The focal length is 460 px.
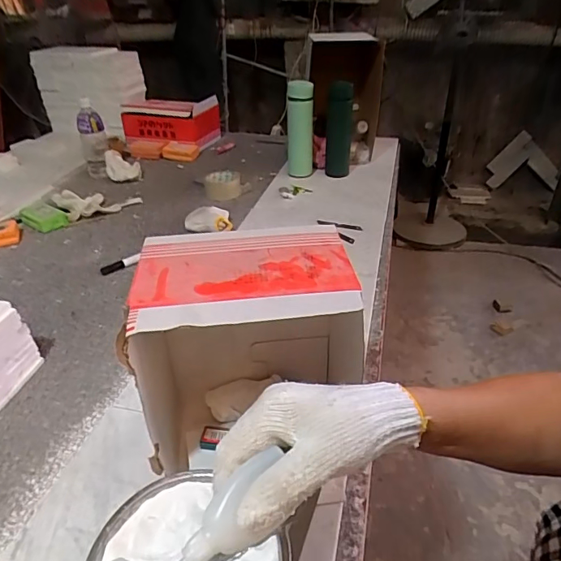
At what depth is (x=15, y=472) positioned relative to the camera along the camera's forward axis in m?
0.524

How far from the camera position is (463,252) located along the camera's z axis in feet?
8.451

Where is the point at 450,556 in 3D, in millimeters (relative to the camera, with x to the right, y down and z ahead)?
(448, 725, 1200)

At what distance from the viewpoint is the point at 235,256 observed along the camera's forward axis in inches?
16.03

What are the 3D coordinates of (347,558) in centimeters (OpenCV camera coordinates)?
(6.4, 26.5, 43.7)

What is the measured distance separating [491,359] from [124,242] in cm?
150.0

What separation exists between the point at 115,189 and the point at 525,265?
2207 millimetres

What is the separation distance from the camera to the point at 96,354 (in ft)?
2.252

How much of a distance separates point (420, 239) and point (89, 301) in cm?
216.0

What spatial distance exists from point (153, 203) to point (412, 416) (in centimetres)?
94.8

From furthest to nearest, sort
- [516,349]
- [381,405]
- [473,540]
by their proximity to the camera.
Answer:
[516,349] > [473,540] > [381,405]

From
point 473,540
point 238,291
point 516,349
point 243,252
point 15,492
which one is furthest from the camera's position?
point 516,349

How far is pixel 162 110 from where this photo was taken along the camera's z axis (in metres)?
1.445

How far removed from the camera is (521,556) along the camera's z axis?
1151 mm

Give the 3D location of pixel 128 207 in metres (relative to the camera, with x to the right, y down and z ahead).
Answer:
(-0.364, -0.176, 1.106)

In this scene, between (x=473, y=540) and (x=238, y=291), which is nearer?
(x=238, y=291)

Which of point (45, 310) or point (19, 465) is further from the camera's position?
point (45, 310)

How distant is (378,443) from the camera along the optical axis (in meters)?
0.295

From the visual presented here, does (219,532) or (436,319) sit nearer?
(219,532)

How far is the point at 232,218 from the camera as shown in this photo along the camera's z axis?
103.0 centimetres

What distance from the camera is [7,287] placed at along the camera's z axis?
0.840 meters

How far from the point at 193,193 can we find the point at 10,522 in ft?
2.741

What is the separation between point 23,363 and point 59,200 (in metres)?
0.564
